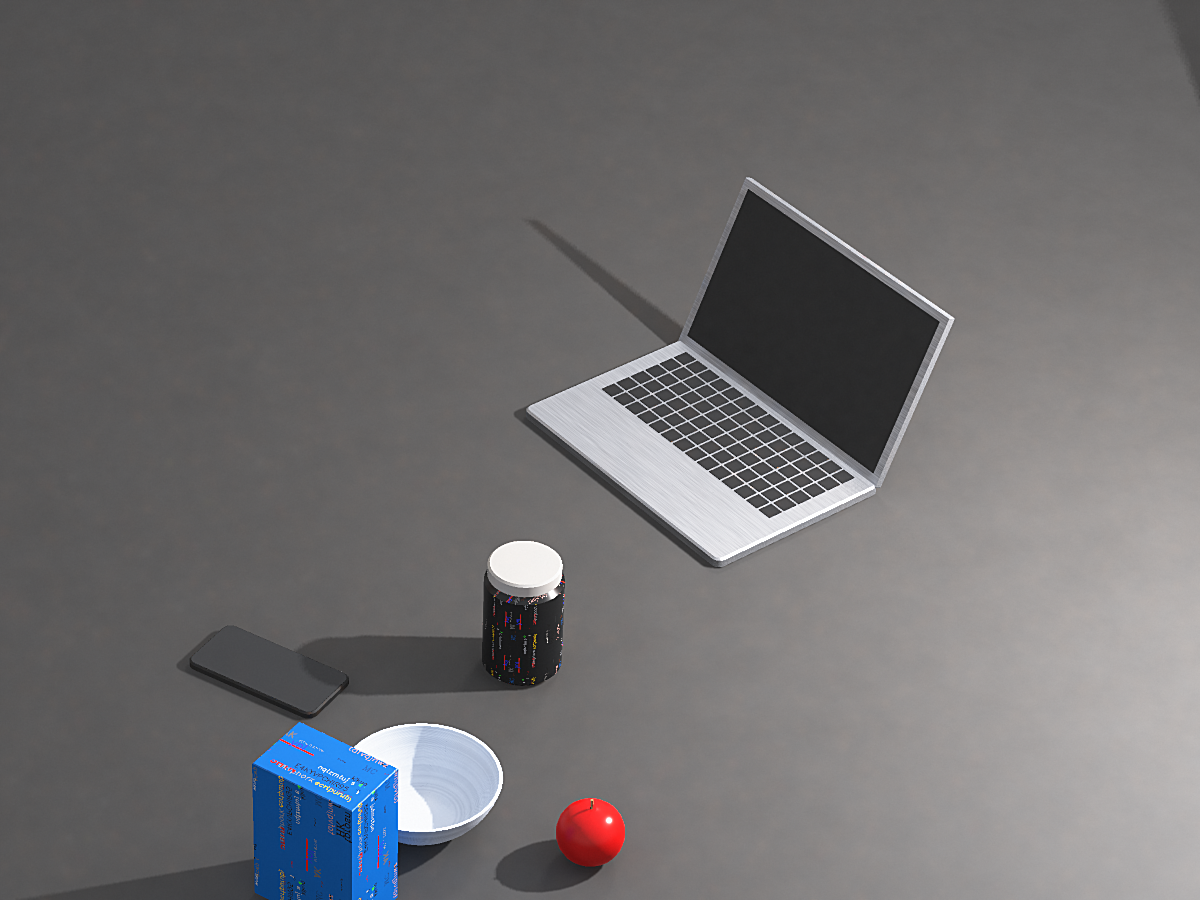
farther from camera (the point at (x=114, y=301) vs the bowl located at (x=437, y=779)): the point at (x=114, y=301)
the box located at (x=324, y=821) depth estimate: 3.30 m
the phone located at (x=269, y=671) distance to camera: 3.64 m
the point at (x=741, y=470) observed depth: 3.90 m
